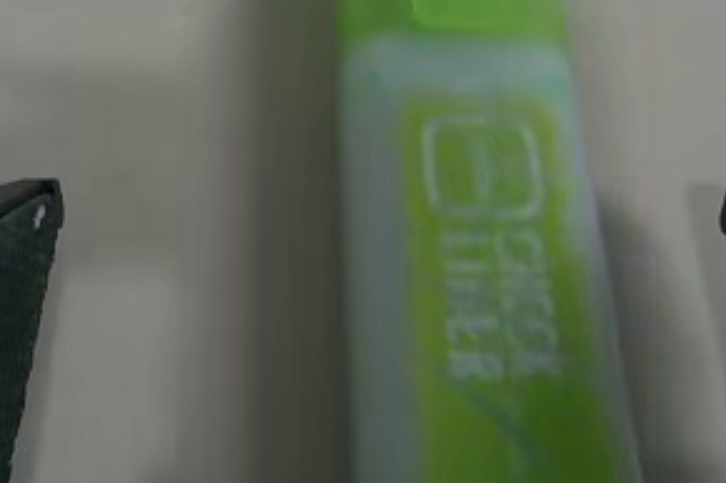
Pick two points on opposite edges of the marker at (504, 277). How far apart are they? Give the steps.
Actual size ≈ 2.3 cm
Edge pixels: (347, 283), (605, 274)
Size in pixels = √((605 - 347)² + (283 - 274)²) = 258 px
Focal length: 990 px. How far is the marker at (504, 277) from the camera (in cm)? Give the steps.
Depth = focal length × actual size / size in pixels = 990 × 2.3 / 258 = 8.8 cm
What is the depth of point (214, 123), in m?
0.115
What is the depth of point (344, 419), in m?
0.100
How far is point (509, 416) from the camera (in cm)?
8.1
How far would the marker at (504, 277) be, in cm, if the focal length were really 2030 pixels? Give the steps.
Depth = focal length × actual size / size in pixels = 2030 × 2.3 / 258 = 18.1 cm
